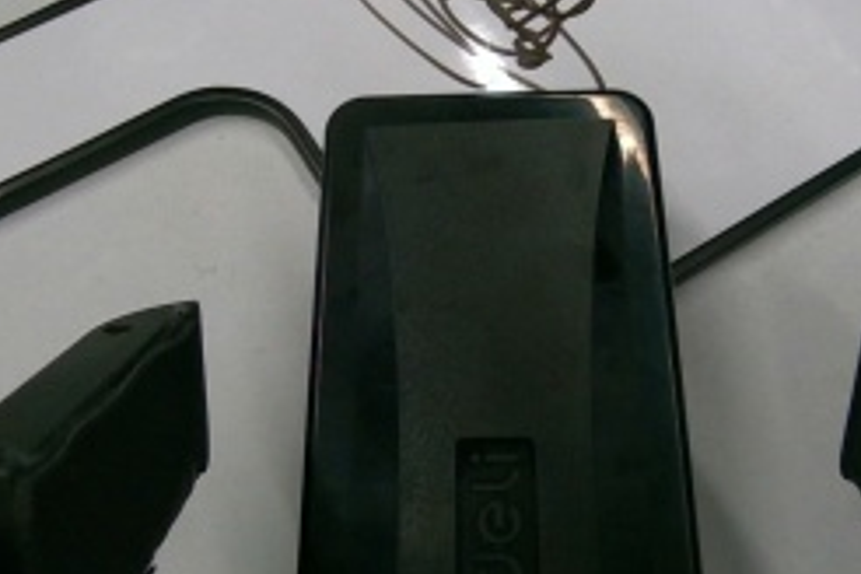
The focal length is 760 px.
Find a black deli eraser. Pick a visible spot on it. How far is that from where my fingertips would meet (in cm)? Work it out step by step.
Where the fingertips would meet: at (506, 324), depth ≈ 11.2 cm
Black deli eraser: at (495, 386), depth ≈ 9.8 cm
Ahead = object depth - fingertip depth = 9.8 - 11.2 = -1.4 cm
Right of the fingertips ≈ -0.3 cm
Down from the fingertips ≈ 0.7 cm
Total distance = sqrt(ahead^2 + right^2 + down^2) = sqrt((-1.4)^2 + (-0.3)^2 + 0.7^2) = 1.6 cm
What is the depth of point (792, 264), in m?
0.137
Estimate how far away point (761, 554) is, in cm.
11.7
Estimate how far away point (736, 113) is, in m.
0.148
